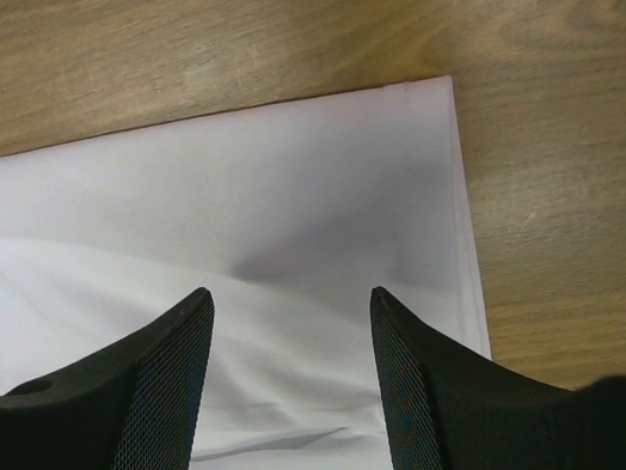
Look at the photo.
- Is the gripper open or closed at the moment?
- The gripper is open, with its two fingers apart.
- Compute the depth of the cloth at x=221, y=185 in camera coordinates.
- 0.162 metres
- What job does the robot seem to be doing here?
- Probably handling or folding a cloth.
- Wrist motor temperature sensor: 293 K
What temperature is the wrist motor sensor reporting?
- 293 K
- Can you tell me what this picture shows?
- Two dark, ridged gripper fingers are poised above a piece of white fabric lying on a brown wood-grain surface.
